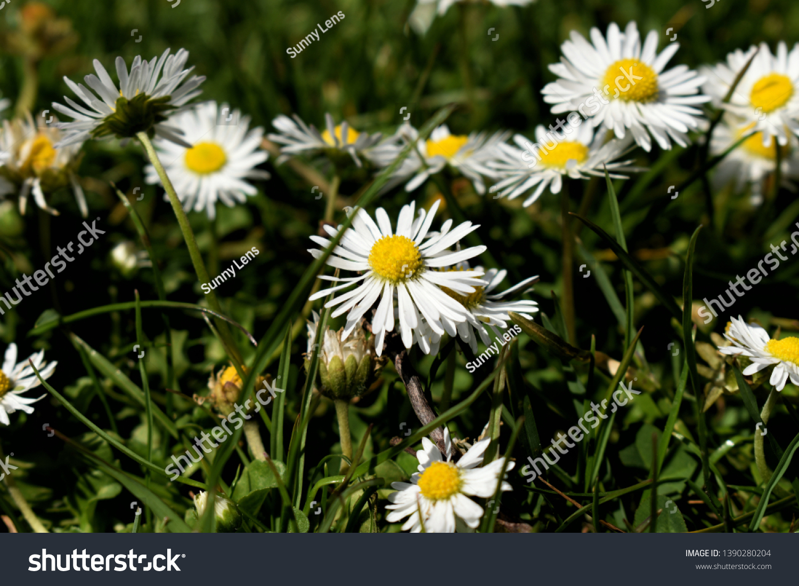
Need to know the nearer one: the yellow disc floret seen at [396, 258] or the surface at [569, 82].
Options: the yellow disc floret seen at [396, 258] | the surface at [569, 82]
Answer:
the yellow disc floret seen at [396, 258]
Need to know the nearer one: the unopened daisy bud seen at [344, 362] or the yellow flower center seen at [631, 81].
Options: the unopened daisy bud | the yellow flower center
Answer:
the unopened daisy bud
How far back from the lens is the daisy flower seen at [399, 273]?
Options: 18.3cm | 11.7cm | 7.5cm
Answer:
11.7cm
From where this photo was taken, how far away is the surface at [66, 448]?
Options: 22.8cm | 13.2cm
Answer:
13.2cm
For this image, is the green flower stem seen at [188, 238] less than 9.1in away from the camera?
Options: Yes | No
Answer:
Yes
